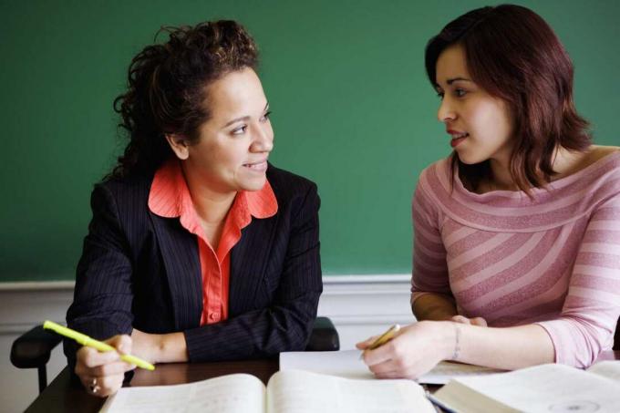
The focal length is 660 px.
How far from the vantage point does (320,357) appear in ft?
3.88

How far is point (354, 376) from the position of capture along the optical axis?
1.07 m

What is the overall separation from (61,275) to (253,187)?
0.99m

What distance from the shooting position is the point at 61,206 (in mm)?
2135

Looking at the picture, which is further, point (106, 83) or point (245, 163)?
point (106, 83)

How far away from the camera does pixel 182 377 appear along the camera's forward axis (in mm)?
1134

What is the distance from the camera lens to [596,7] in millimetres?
2168

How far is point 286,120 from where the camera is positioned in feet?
7.06

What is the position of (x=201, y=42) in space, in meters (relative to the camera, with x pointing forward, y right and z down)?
(1.49, -0.24, -0.37)

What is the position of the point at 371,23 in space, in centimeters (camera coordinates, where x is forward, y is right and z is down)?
(214, 20, -59)

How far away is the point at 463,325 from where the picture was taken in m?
1.12

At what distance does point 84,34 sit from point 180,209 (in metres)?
0.89

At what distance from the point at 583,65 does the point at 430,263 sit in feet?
3.45

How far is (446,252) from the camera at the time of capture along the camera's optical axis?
5.18 feet

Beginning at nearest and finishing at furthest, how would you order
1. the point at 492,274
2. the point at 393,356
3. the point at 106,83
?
the point at 393,356 → the point at 492,274 → the point at 106,83

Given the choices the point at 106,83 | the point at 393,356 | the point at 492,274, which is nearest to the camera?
the point at 393,356

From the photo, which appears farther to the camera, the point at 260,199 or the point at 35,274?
the point at 35,274

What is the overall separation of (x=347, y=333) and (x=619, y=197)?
1.20m

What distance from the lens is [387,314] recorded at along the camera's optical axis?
7.54 feet

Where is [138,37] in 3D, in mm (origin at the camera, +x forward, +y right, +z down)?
(2090, -542, -532)

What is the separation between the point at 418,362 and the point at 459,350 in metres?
0.10

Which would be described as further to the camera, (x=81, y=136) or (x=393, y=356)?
(x=81, y=136)

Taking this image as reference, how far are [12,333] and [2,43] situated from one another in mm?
945
